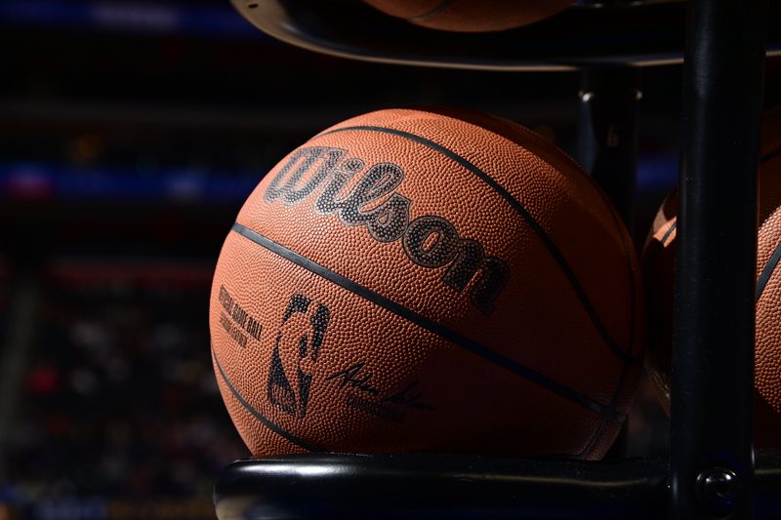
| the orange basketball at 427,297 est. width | 24 centimeters |
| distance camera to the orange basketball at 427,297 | 82 centimeters |
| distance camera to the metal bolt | 74 centimeters |
